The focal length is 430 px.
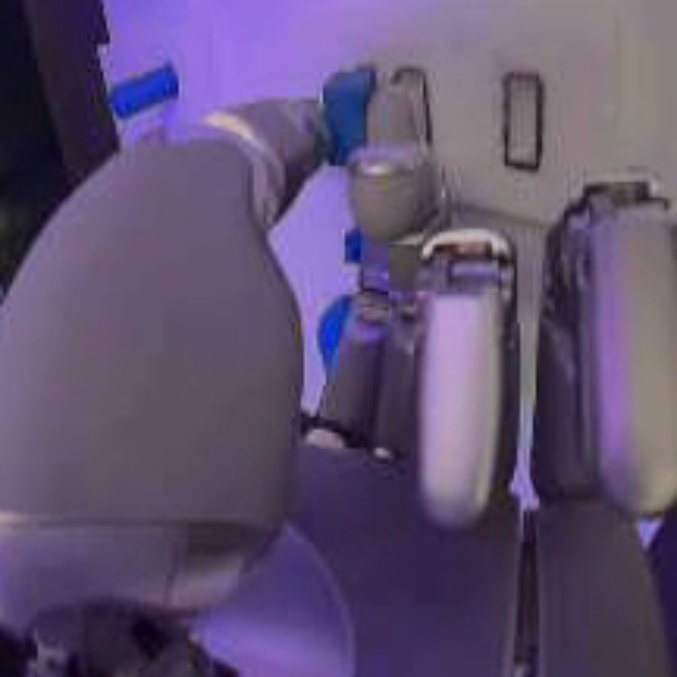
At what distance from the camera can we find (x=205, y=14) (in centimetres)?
16.8

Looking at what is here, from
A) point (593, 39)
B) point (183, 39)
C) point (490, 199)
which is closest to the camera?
point (593, 39)

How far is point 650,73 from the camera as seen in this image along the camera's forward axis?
0.084 meters

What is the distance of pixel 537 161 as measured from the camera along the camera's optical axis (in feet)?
0.362

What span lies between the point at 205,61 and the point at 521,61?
0.153 meters

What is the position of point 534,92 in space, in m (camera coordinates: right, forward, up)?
(0.056, 0.102, 0.051)

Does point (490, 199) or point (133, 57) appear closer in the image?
point (490, 199)

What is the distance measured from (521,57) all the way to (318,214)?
11.0 cm

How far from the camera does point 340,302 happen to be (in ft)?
0.673

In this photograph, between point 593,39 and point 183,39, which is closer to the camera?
point 593,39

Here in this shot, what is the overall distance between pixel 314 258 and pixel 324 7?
10.0cm

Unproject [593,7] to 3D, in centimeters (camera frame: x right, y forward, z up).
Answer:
(6.8, 8.4, 6.2)

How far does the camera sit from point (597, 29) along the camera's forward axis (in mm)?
86

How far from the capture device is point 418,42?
4.54 inches

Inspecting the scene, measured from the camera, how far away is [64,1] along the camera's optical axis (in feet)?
0.904

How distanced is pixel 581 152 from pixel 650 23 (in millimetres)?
34

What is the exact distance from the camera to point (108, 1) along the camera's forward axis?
22.2cm

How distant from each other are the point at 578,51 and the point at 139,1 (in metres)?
0.235

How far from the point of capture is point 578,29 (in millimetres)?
88

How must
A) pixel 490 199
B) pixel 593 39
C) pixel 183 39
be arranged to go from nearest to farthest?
pixel 593 39 → pixel 490 199 → pixel 183 39

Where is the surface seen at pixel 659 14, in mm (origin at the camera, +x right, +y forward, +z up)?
(83, 75, 57)
